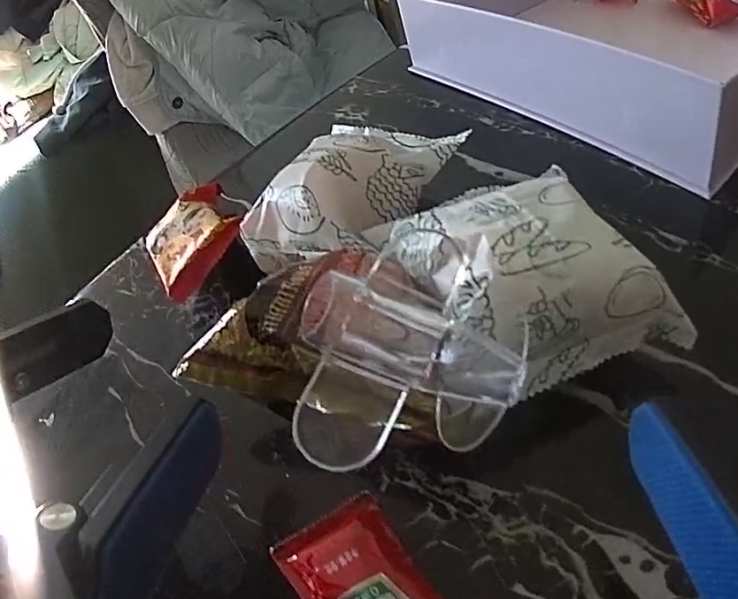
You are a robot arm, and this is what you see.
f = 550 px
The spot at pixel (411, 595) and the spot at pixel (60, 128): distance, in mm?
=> Around 979 mm.
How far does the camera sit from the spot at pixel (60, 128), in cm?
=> Close to 83.7 cm.
